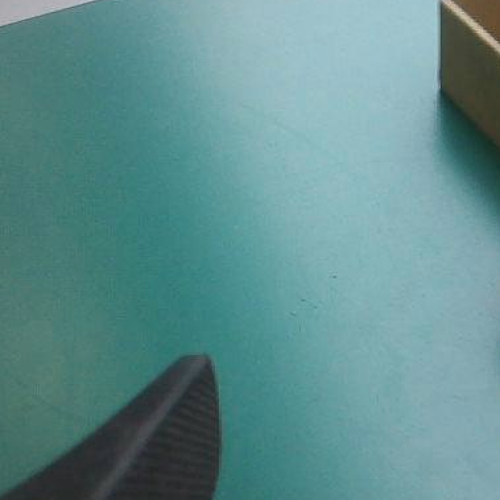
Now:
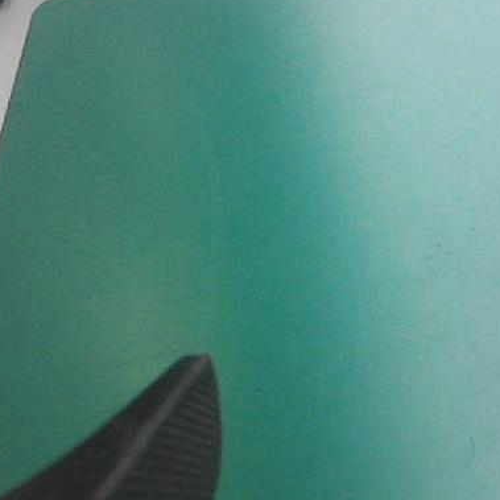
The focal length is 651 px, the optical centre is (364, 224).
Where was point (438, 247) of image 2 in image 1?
[307, 303]
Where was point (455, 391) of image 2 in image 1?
[340, 450]
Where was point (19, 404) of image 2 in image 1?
out of view
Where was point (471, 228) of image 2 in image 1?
[337, 278]
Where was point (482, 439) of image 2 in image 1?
[370, 495]
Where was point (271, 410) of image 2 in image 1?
out of view
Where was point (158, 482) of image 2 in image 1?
on the gripper
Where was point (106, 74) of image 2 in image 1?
out of view
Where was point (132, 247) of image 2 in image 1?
out of view
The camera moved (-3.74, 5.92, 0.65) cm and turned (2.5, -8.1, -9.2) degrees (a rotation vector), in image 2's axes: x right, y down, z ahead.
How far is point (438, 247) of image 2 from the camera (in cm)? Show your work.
Same point in image 1: (307, 303)
Lens distortion: small
Corrected for the turn = (307, 303) rotated by (-2.5, 8.1, 9.2) degrees = (385, 329)
Shift in y = 329 - 247 = 82 px
Pixels from centre = 329 - 224 = 105 px
Depth = (focal length · move down - pixels from centre · move ahead) / shift = (651 · 5.92 - 105 · 0.65) / 82 = (3853.92 - 68.25) / 82 = 3785.67 / 82 = 46.2 cm
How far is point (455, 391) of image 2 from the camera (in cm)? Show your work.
Same point in image 1: (340, 450)
Lens distortion: small
Corrected for the turn = (340, 450) rotated by (-2.5, 8.1, 9.2) degrees = (393, 483)
Shift in y = 483 - 391 = 92 px
Pixels from centre = 483 - 224 = 259 px
Depth = (focal length · move down - pixels from centre · move ahead) / shift = (651 · 5.92 - 259 · 0.65) / 92 = (3853.92 - 168.35) / 92 = 3685.57 / 92 = 40.1 cm
